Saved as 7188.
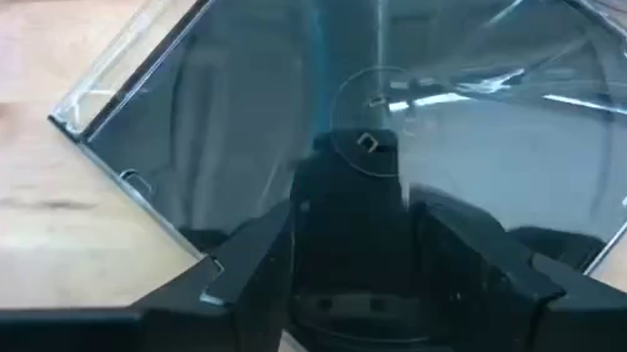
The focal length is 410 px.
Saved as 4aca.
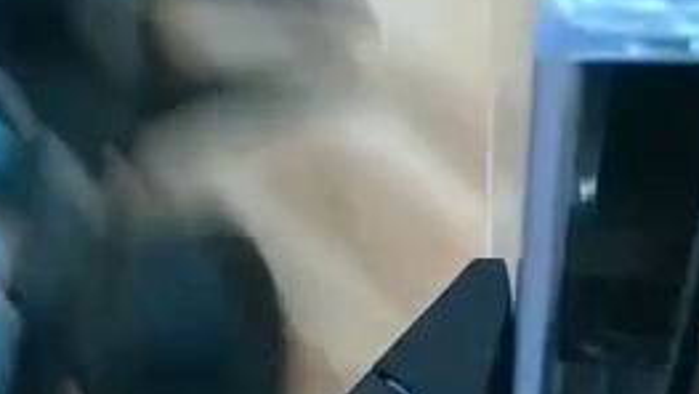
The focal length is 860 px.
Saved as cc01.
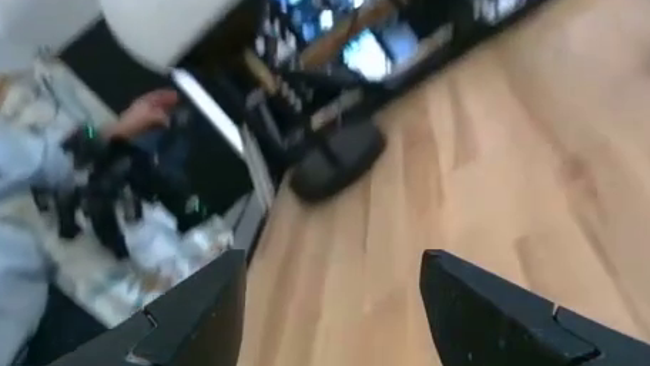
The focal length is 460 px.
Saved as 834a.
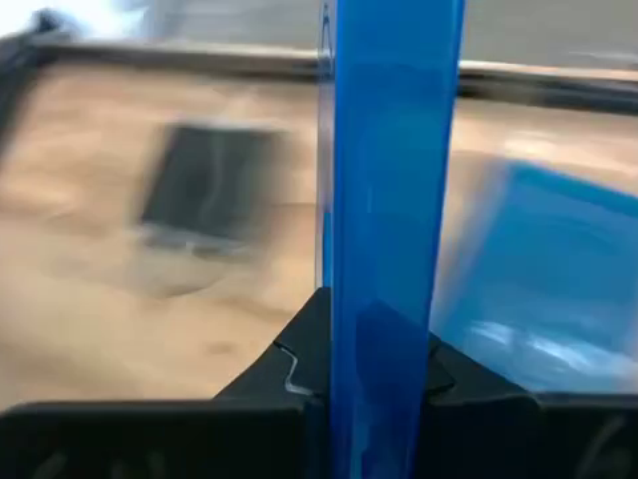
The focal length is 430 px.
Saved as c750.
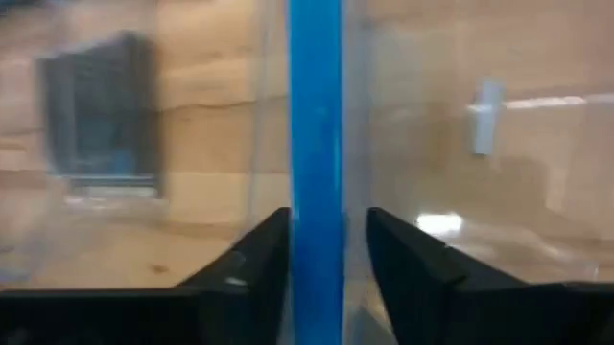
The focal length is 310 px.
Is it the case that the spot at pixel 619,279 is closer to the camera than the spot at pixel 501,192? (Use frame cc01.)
yes
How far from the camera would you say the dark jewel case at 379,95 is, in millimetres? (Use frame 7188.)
120
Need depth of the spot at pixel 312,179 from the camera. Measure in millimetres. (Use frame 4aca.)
368
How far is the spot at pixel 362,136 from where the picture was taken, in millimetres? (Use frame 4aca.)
341
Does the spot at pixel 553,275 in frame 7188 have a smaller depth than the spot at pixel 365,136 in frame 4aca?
yes
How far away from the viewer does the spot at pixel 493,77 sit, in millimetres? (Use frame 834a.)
397
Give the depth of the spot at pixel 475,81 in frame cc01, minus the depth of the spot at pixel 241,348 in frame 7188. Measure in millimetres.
528
